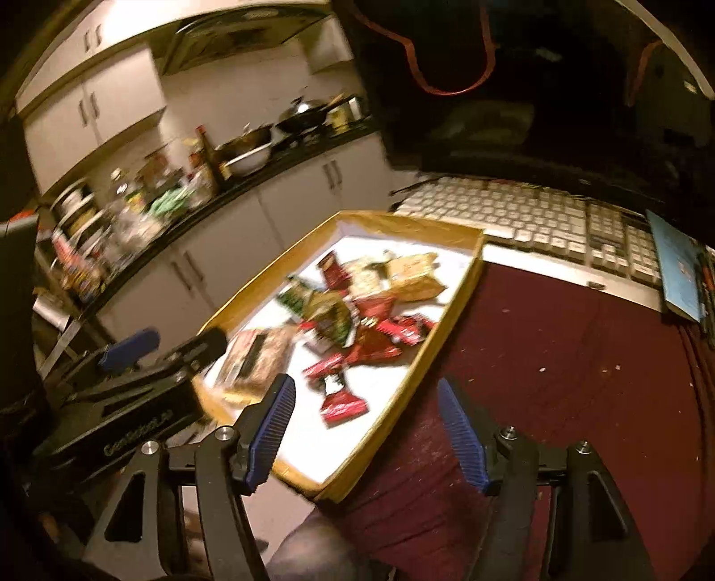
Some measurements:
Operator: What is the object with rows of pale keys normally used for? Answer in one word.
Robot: Typing
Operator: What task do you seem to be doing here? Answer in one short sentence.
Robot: I seem to be handling small wrapped snacks in a shallow box.
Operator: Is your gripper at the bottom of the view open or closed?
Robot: It is open
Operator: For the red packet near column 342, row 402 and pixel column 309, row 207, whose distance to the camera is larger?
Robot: pixel column 309, row 207
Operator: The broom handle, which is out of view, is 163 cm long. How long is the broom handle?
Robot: The broom handle is 163 cm long.
